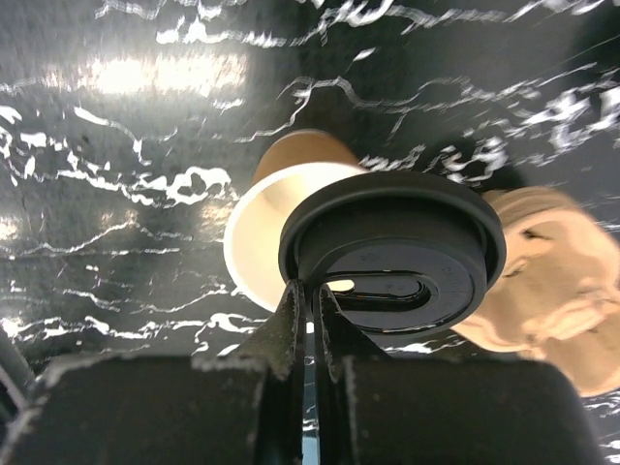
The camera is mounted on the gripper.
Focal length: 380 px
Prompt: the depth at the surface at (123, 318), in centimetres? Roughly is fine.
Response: Looks like 32cm.

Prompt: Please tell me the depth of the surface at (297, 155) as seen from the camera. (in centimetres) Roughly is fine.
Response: Looks like 19cm.

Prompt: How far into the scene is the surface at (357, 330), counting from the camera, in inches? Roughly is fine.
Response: Estimated at 4in.

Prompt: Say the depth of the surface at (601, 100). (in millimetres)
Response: Maybe 247mm.

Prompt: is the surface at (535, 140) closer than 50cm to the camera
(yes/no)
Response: yes

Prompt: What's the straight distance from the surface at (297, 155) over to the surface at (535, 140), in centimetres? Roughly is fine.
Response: Roughly 18cm in a straight line.

